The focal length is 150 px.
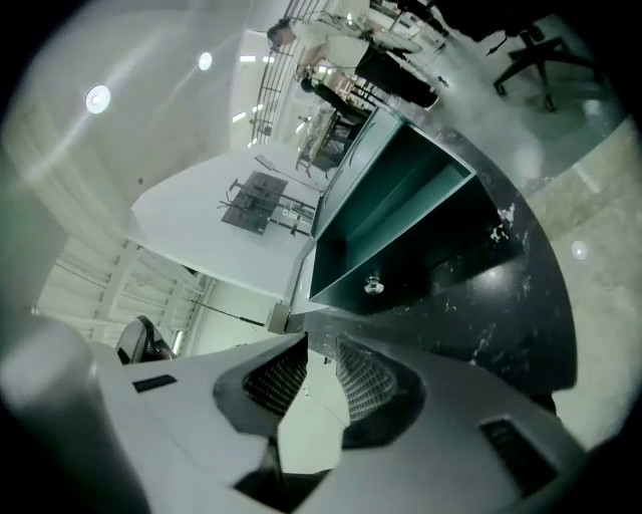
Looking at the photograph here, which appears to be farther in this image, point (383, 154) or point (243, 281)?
point (243, 281)

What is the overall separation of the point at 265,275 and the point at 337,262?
1088 millimetres

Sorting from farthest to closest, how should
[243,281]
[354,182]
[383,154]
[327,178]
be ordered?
[327,178] > [243,281] > [354,182] > [383,154]

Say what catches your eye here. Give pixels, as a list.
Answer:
- small round knob [373, 286]

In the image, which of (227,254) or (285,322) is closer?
(285,322)

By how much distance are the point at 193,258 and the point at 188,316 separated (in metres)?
3.438

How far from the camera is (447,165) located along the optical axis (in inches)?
4.91

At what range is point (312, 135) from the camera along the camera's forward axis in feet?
6.739

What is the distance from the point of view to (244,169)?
2511mm

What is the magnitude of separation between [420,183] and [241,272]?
129.7 cm

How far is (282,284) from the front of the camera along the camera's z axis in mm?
1271

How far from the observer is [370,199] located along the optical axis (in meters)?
0.199

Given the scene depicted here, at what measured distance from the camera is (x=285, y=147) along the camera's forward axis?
3.434 meters

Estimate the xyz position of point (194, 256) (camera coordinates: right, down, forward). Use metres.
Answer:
(-1.053, -0.029, 1.047)

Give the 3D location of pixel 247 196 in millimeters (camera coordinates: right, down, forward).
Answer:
(-1147, -995, 2132)

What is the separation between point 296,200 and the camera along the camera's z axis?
237.0cm

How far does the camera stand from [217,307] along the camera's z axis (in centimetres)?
339.6

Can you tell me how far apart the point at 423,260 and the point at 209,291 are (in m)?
4.508
